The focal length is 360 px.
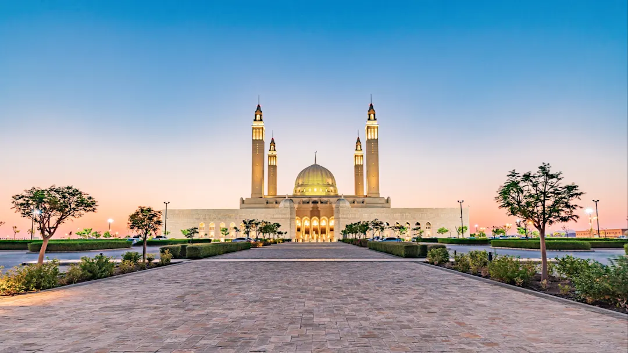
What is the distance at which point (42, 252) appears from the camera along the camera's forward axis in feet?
43.0

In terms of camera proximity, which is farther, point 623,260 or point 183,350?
point 623,260

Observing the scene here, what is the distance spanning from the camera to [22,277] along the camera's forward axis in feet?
32.2

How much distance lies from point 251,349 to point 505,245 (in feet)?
125

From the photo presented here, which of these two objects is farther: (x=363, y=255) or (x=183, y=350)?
(x=363, y=255)

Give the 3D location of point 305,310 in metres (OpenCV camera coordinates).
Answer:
(-0.17, 2.69, 7.23)

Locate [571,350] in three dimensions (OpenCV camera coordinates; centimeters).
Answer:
(342, 231, 478)

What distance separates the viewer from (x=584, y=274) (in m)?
8.27

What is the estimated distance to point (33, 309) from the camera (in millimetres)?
7570

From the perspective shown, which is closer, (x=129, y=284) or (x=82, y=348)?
(x=82, y=348)

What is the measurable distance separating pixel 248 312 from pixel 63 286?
726 centimetres

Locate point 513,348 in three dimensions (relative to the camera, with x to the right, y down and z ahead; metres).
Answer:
(2.69, 2.32, 4.87)

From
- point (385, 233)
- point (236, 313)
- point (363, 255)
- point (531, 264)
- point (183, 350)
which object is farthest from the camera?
point (385, 233)

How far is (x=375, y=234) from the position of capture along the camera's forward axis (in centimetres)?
7706

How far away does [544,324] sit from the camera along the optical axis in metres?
6.14

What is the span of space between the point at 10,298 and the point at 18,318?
2.94 meters

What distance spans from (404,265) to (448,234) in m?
67.2

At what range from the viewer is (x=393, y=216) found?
78875 mm

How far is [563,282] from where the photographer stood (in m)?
10.3

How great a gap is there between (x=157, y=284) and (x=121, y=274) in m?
3.58

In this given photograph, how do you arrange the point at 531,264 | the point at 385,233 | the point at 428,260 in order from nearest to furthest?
the point at 531,264
the point at 428,260
the point at 385,233

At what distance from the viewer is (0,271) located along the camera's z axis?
9336mm

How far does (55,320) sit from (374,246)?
28.8 m
